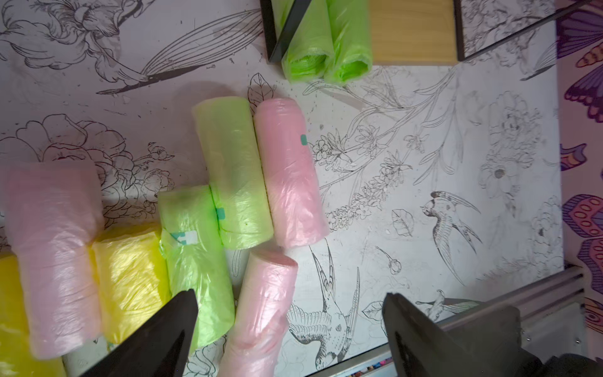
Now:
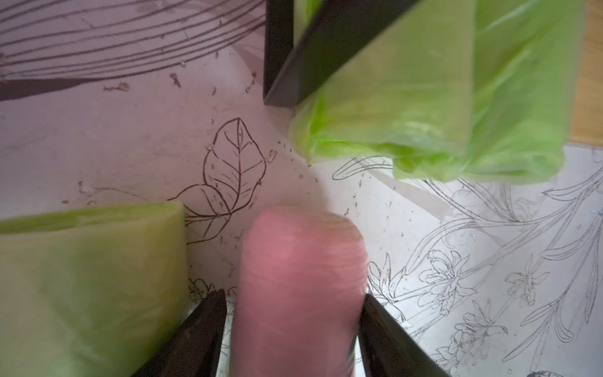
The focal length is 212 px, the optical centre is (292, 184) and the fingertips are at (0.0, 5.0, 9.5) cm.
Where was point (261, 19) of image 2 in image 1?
[261, 30]
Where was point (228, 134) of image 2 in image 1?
[255, 80]
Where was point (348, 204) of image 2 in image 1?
[312, 106]
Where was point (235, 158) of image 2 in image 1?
[259, 90]
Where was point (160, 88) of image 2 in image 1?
[226, 65]
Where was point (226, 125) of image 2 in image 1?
[254, 76]
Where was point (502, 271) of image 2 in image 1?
[400, 135]
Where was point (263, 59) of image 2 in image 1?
[265, 46]
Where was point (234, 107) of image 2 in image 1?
[256, 68]
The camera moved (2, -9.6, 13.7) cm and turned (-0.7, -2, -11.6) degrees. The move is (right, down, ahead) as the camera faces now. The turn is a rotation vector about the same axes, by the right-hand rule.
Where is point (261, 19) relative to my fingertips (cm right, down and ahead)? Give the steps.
Match in image 1: (261, 30)
Lens distortion: small, but non-square pixels can throw off triangulation
Estimated depth: about 9.8 cm
Right of the camera: about -1.4 cm
Down from the camera: about -7.2 cm
Offset = (right, down, depth) - fingertips = (-1.4, -7.2, 9.8) - (0.0, 5.0, 9.5) = (-1.4, -12.2, 0.3) cm
If I closed now, would that point be between the fingertips? no
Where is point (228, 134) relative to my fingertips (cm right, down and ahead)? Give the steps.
Match in image 1: (255, 80)
Lens distortion: small, but non-square pixels can throw off triangulation
Estimated depth: about 9.9 cm
Right of the camera = (x - centre x) * depth / focal length = (228 - 292) * 9.9 / 212 = -3.0 cm
Down from the camera = (y - centre y) * depth / focal length = (134 - 184) * 9.9 / 212 = -2.3 cm
Offset = (right, down, depth) - fingertips = (-3.0, -2.3, 9.9) - (0.0, 5.0, 9.5) = (-3.0, -7.3, 0.4) cm
If I closed now, would that point be between the fingertips? no
